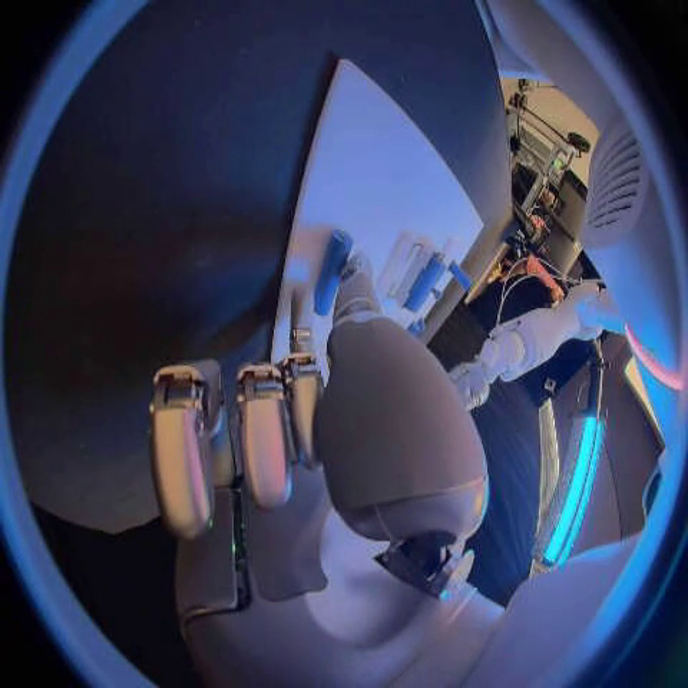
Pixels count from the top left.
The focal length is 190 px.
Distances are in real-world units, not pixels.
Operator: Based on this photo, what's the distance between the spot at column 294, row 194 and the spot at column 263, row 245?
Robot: Approx. 3 centimetres.
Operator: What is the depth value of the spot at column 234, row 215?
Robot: Approx. 7 centimetres.
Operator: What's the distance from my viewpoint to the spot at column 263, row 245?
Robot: Approx. 9 centimetres.
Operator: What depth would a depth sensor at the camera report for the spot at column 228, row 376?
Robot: Approx. 14 centimetres.
